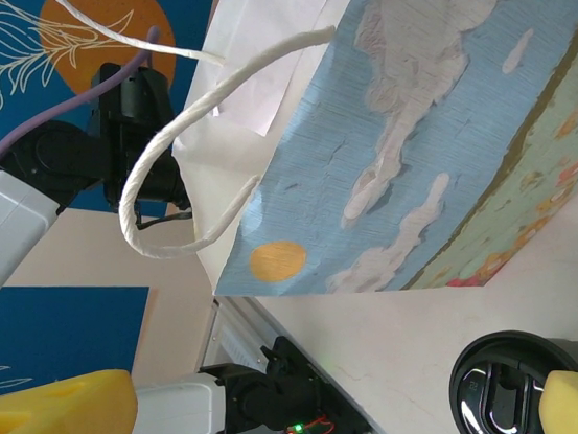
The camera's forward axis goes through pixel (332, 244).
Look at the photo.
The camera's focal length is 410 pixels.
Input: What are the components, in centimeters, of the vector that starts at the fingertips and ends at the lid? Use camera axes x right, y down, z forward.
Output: (9.9, 4.0, 14.7)
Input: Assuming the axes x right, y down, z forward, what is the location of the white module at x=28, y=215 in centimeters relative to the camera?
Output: (-24.2, -2.3, 32.4)
